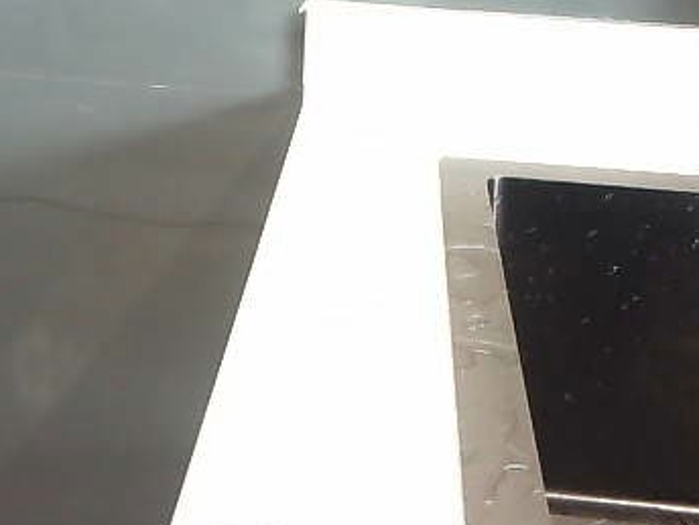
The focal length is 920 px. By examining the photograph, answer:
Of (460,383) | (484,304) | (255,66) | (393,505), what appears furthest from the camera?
(255,66)

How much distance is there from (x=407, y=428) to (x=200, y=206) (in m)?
0.401

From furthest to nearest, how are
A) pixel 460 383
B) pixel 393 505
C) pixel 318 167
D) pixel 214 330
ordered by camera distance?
pixel 214 330 > pixel 318 167 > pixel 460 383 > pixel 393 505

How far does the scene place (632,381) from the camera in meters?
0.532

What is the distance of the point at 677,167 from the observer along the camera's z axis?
51.5 centimetres

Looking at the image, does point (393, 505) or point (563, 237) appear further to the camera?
point (563, 237)

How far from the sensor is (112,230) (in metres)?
0.676

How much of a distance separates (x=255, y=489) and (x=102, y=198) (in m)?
0.437

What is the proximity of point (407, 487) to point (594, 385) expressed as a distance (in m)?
0.290

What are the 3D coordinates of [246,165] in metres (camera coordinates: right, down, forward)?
(-0.073, -0.068, 0.649)

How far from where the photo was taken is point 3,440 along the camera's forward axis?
76.9 centimetres

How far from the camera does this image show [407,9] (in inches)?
23.27

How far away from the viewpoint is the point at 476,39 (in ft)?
1.925

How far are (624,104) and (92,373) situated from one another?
0.448m

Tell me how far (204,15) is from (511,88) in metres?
0.208

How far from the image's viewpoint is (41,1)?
1.968 ft

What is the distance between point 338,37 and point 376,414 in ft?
1.142

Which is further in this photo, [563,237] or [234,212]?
[234,212]

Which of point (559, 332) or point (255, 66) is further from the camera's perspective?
point (255, 66)

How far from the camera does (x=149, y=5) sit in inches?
23.55

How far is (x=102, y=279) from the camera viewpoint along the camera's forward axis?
69.6 cm

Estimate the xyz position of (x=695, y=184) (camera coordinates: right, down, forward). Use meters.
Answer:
(0.183, -0.042, 0.488)

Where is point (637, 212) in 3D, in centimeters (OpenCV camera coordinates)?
(15.1, -2.6, 48.6)
